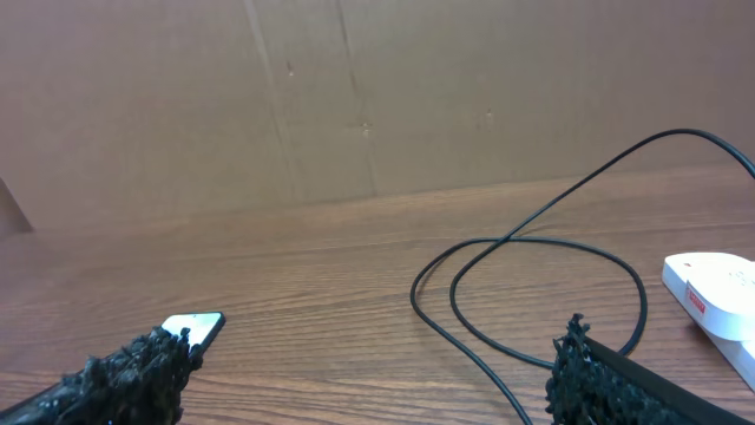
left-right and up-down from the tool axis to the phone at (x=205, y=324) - left: 18.7 centimetres, then down: 21.7 centimetres
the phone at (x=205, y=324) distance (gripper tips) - 38.6 centimetres
